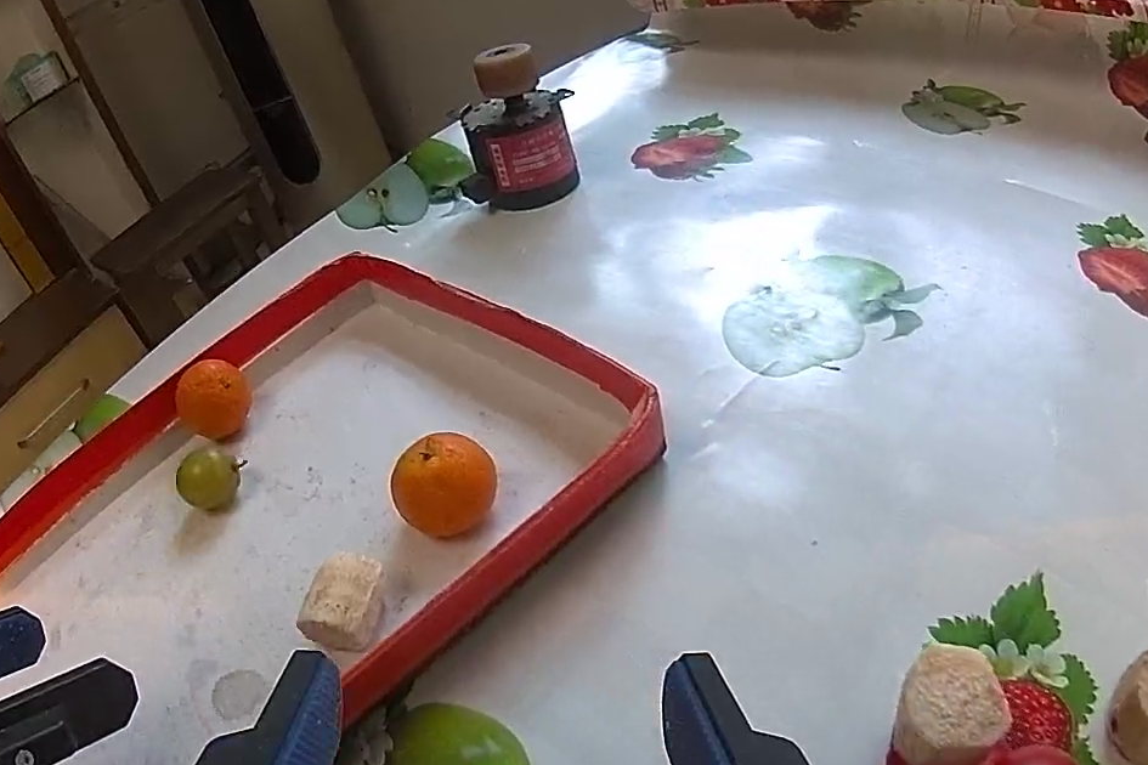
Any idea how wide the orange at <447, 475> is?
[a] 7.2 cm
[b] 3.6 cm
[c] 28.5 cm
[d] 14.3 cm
[b]
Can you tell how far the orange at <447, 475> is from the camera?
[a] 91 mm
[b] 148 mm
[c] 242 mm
[c]
